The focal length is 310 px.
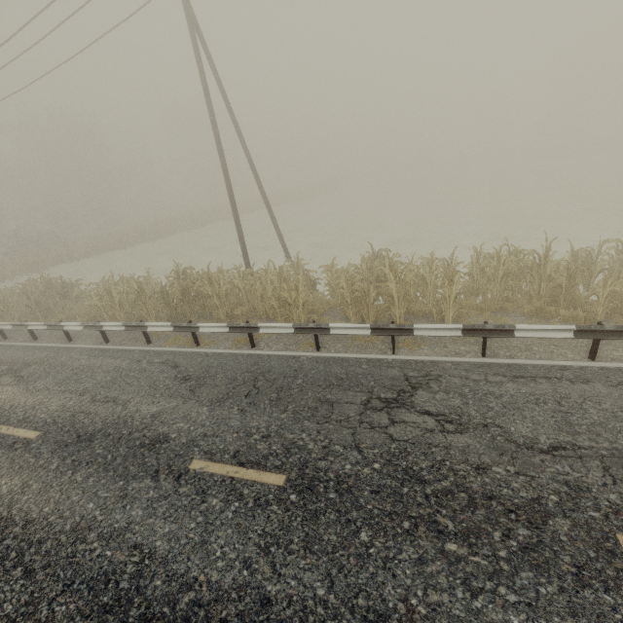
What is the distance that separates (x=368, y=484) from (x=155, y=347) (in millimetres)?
8172

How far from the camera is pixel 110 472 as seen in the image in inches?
217

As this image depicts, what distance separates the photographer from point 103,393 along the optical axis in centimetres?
785

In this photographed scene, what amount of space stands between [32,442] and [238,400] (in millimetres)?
4376

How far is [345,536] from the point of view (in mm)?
3982

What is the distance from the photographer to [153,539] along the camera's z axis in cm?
434

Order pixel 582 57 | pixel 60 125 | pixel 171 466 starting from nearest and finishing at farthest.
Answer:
pixel 171 466, pixel 60 125, pixel 582 57

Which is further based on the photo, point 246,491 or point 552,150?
point 552,150

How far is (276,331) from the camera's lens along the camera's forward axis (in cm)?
833

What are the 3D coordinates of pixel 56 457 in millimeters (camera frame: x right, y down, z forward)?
(-4970, 2841, 6082)

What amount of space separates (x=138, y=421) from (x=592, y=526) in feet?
24.9

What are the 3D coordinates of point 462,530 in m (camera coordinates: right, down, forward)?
(1.86, 2.69, 3.84)

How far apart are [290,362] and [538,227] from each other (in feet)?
59.1

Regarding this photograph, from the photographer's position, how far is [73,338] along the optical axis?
480 inches

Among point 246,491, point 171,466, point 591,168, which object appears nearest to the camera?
point 246,491

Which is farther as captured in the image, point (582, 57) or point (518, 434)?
point (582, 57)

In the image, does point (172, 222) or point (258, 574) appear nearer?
point (258, 574)

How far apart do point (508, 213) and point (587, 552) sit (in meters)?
23.8

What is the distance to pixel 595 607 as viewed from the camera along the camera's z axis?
10.0ft

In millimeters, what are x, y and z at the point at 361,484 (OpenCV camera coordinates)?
(736, 2537, 4574)

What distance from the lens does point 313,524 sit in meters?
4.18

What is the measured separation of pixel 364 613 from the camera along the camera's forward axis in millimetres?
3293
